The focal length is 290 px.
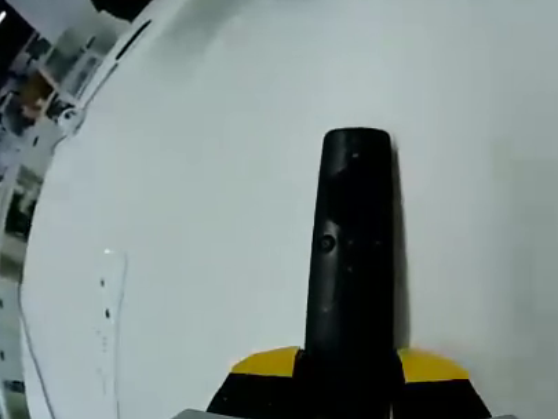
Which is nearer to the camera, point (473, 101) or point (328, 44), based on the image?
point (473, 101)

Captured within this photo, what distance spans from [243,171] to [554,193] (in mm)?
199

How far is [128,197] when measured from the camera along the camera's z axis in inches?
11.05

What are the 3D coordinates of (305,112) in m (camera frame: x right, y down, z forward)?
(0.017, -0.069, 0.199)

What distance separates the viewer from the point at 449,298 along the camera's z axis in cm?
11.8

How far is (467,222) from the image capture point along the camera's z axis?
12.4 cm

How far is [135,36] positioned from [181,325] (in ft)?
2.12

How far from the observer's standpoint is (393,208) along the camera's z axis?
0.458ft

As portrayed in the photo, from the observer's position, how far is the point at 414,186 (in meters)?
0.14

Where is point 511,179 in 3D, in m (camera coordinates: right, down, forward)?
(0.121, -0.016, 0.117)

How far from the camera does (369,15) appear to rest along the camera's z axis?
0.679 feet

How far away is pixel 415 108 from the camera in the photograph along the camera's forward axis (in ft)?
0.52

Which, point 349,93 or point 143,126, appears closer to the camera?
point 349,93

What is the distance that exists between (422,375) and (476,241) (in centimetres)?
8.0

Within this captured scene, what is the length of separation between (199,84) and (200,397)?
284mm

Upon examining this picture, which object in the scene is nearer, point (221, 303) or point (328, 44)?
point (221, 303)

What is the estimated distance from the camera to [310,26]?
236mm
